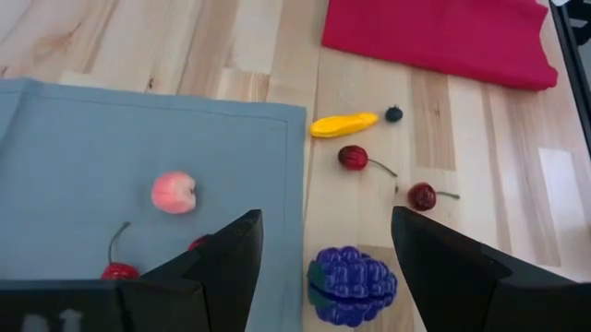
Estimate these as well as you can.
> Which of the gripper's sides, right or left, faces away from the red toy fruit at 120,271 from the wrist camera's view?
right
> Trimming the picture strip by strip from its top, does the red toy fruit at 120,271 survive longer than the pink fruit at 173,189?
yes
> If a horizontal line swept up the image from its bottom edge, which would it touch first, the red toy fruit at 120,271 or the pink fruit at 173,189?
the red toy fruit
